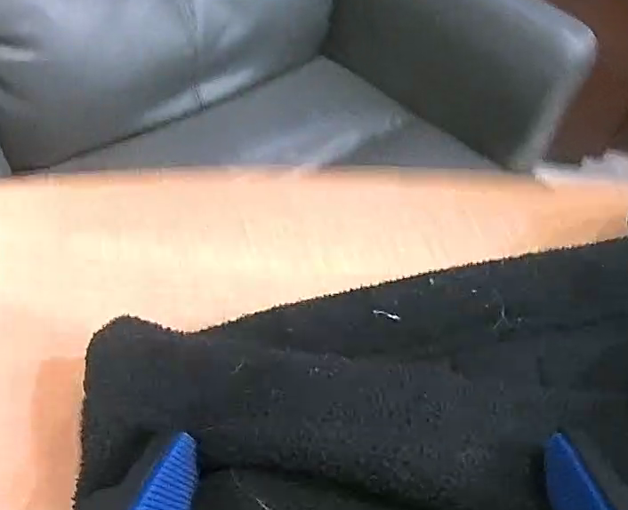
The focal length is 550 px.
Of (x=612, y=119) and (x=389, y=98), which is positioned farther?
(x=612, y=119)

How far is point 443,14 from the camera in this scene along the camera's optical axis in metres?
0.64

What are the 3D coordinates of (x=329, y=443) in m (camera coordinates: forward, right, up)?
(0.118, 0.003, -0.042)

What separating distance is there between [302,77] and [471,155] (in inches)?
10.26

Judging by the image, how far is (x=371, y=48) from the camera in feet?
2.42

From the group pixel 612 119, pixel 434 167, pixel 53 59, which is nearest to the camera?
pixel 53 59

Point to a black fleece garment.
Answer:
[488, 382]

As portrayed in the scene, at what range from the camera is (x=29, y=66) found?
481mm

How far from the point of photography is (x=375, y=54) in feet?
2.42

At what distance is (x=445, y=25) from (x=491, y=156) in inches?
7.23

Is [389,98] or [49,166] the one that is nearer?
[49,166]

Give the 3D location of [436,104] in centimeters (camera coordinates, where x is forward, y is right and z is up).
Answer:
(70.5, 16.0, 20.5)

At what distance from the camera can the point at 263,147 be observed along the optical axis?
0.66m

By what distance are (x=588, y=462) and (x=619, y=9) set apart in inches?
48.92

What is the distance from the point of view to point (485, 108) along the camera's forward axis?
0.66 m

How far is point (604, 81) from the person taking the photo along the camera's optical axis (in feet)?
3.82

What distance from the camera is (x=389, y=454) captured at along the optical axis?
116 millimetres

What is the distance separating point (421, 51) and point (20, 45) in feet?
1.61
